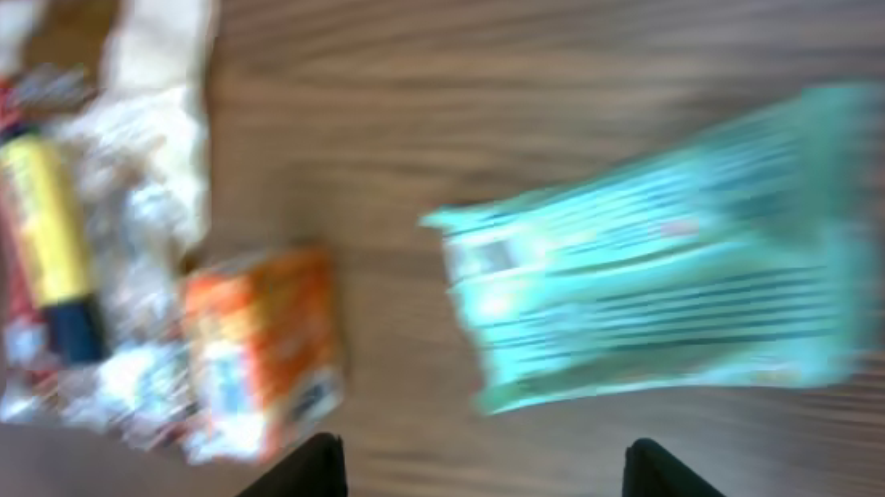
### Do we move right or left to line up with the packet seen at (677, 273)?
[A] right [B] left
A

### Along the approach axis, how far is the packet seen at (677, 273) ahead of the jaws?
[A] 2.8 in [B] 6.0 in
A

